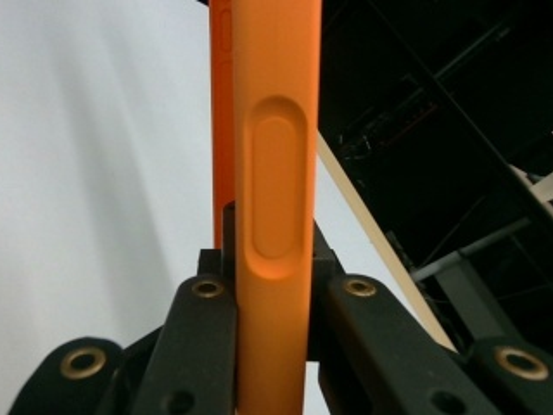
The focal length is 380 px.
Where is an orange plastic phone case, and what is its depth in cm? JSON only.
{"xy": [275, 28], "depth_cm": 5.5}
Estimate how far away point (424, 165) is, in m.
1.69
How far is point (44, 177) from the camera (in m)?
0.21
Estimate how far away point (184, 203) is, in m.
0.28
